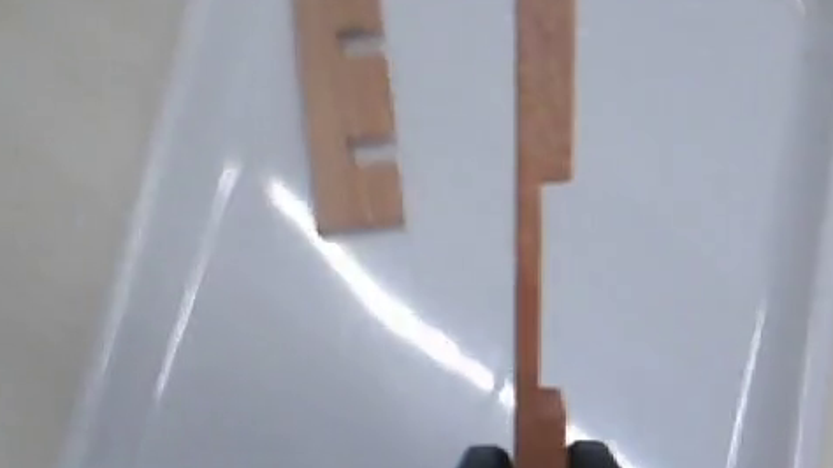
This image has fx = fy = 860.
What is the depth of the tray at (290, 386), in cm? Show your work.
Actual size: about 19.8 cm
Opposite edges: (115, 295), (824, 384)
Size in pixels = sqrt((824 - 115)^2 + (384 - 295)^2) = 715 px
Depth = focal length * actual size / size in pixels = 860 * 19.8 / 715 = 23.8 cm
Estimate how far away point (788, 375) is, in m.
0.242
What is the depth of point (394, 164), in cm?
25.0
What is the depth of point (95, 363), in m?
0.238
